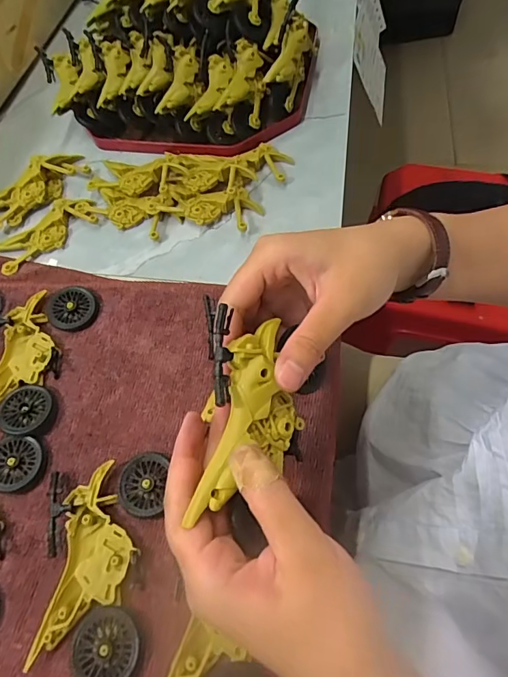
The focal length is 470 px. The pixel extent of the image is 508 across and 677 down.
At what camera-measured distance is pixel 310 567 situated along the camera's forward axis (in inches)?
7.56

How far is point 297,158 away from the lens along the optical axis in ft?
1.432

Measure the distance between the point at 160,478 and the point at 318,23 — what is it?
50.4 centimetres

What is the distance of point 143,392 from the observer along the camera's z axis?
1.110 ft

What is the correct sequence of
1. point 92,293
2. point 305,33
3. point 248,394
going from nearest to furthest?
point 248,394 → point 92,293 → point 305,33

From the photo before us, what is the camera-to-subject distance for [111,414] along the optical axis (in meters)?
0.332

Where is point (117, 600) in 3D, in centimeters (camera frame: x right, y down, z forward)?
(-7.8, 14.6, 28.0)

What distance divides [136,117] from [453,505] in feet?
1.422

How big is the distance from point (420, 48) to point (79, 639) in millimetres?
2052

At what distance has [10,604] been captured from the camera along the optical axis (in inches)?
11.27

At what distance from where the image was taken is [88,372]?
1.140ft

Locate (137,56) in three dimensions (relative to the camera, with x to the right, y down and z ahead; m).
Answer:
(-0.117, -0.283, 0.441)

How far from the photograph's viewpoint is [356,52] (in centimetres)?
50.6

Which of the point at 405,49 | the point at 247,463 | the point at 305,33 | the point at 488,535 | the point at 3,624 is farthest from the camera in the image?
the point at 405,49

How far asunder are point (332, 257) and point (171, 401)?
6.22 inches

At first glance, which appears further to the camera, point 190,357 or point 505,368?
point 505,368

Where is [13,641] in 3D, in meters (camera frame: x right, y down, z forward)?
(-0.135, 0.168, 0.279)

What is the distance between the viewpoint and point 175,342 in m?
0.352

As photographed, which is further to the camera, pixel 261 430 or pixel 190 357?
pixel 190 357

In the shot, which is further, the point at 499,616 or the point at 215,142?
the point at 215,142

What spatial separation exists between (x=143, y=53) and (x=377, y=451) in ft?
1.437

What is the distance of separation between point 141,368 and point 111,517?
99mm

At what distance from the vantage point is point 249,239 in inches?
15.54
